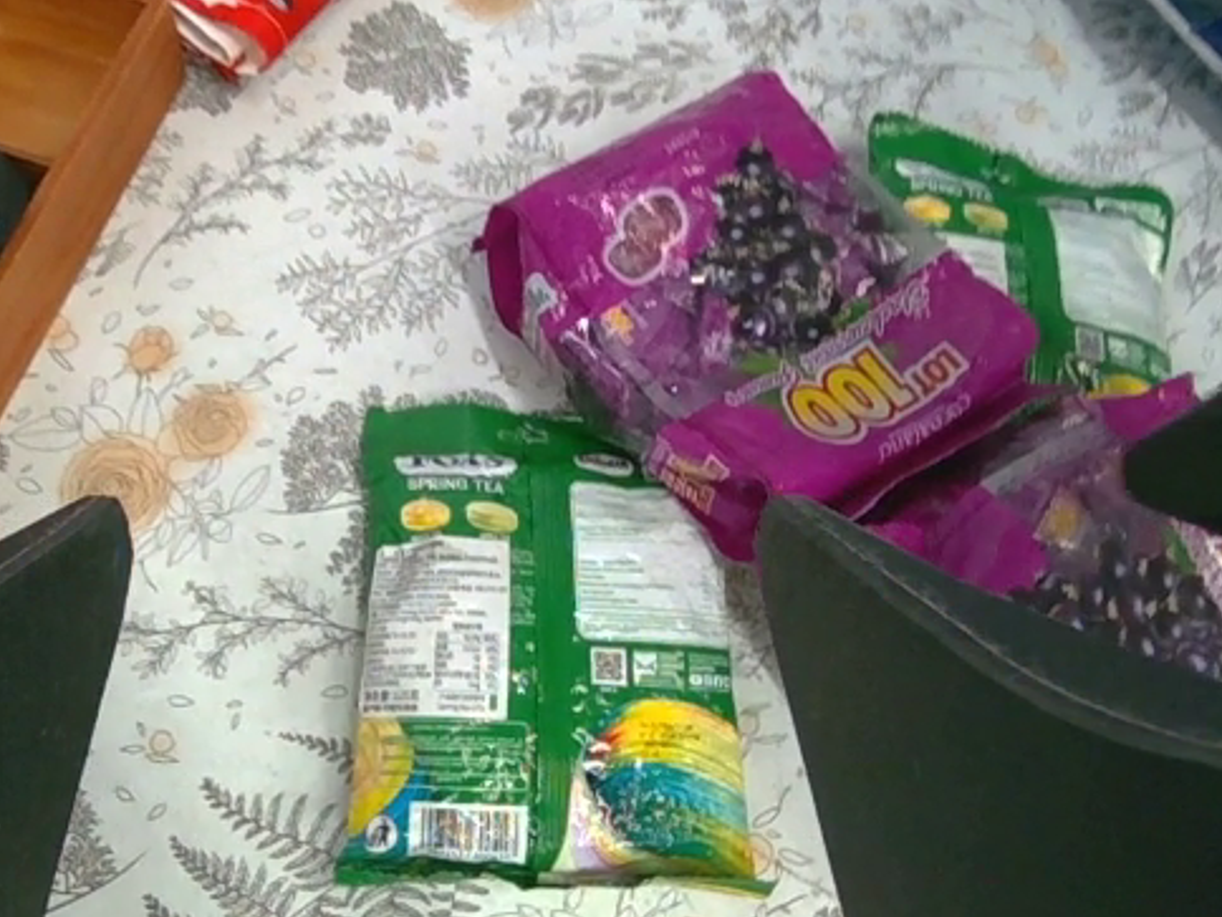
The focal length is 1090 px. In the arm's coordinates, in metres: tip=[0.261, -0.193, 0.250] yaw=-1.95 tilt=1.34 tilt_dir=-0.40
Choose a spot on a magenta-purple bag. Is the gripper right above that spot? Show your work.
Magenta-purple bag: at (768, 327)
Going straight down, the gripper lands at: (398, 735)
Offset right in the image ≈ 0.124 m
Offset up in the image ≈ 0.134 m
Image right, in the arm's axes = (cos(yaw), sin(yaw)) = (cos(-1.95), sin(-1.95)) = (-0.370, -0.929)
Image up, in the arm's axes = (-sin(yaw), cos(yaw)) = (0.929, -0.370)
Move = offset right × image right + offset up × image up = 0.124 × (-0.370, -0.929) + 0.134 × (0.929, -0.370) = (0.079, -0.165) m
New position = tip + move = (0.261, -0.193) + (0.079, -0.165) = (0.340, -0.358) m
Length of the move = √(0.079² + (-0.165)²) = 0.183 m
Lined up (within 0.02 m)? 0.183 ≥ 0.02, so no
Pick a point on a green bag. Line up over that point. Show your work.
Green bag: at (544, 698)
Going straight down, the gripper lands at: (398, 735)
Offset right in the image ≈ 0.045 m
Offset up in the image ≈ 0.011 m
Image right, in the arm's axes = (cos(yaw), sin(yaw)) = (cos(-1.95), sin(-1.95)) = (-0.370, -0.929)
Image up, in the arm's axes = (-sin(yaw), cos(yaw)) = (0.929, -0.370)
Move = offset right × image right + offset up × image up = 0.045 × (-0.370, -0.929) + 0.011 × (0.929, -0.370) = (-0.006, -0.046) m
New position = tip + move = (0.261, -0.193) + (-0.006, -0.046) = (0.255, -0.239) m
Length of the move = √((-0.006)² + (-0.046)²) = 0.046 m
Lined up before the move (within 0.02 m)? 0.046 ≥ 0.02, so no
